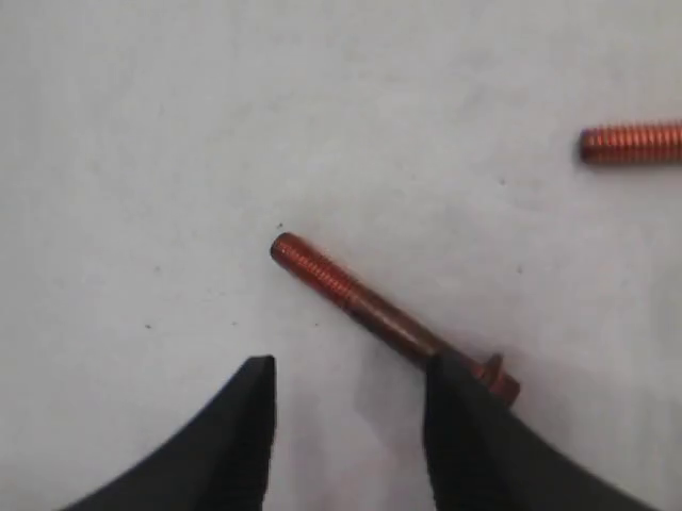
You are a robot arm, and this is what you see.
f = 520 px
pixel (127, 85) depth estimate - 16cm
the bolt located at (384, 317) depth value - 13cm
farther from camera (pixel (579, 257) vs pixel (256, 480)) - pixel (579, 257)
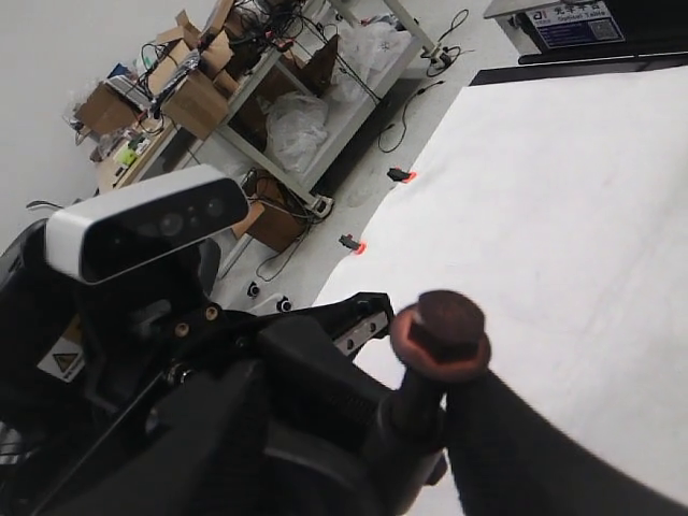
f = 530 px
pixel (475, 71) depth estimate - 239cm
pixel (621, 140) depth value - 53cm
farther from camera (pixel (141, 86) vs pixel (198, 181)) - pixel (141, 86)
